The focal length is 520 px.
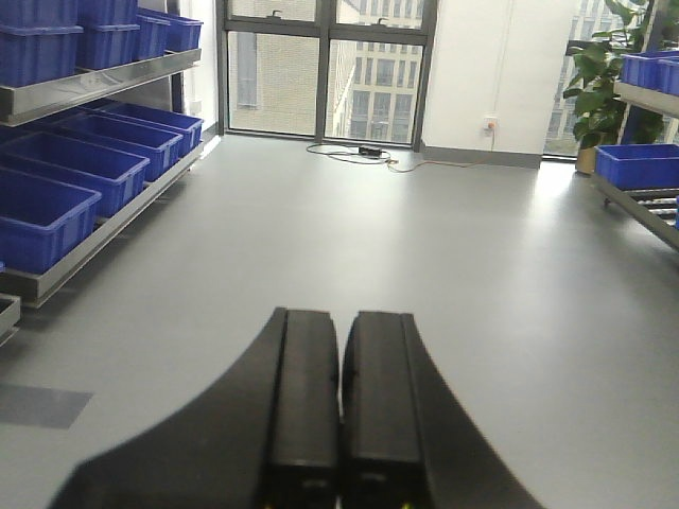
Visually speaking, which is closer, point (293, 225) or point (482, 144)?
point (293, 225)

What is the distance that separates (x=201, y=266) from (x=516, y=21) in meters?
2.915

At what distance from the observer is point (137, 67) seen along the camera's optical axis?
2.097 m

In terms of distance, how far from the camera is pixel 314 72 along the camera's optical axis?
4234mm

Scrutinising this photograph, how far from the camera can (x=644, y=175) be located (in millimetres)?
2842

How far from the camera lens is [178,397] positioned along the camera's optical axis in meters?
1.405

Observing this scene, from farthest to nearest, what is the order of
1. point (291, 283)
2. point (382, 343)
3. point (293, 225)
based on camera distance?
point (293, 225), point (291, 283), point (382, 343)

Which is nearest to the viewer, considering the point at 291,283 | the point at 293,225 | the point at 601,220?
the point at 291,283

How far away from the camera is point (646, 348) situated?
5.815 ft

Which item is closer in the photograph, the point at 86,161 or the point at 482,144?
the point at 86,161

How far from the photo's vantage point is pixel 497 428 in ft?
4.513

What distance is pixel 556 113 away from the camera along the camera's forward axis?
4163 mm

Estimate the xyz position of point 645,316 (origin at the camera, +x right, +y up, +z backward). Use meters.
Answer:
(1.164, -0.311, -1.974)

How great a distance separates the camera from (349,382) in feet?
0.340

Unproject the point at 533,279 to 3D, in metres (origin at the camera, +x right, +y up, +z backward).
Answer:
(0.840, -0.194, -2.206)

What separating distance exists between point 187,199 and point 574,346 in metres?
1.999

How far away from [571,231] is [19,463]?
257.3 cm

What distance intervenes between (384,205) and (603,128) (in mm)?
1765

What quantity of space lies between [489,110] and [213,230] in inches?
95.66

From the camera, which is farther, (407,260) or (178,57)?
(178,57)

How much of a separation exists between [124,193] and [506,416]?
1.539 metres

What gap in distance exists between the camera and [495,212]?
300.2cm

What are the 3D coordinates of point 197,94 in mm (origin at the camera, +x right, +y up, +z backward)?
(-936, 970, -3708)
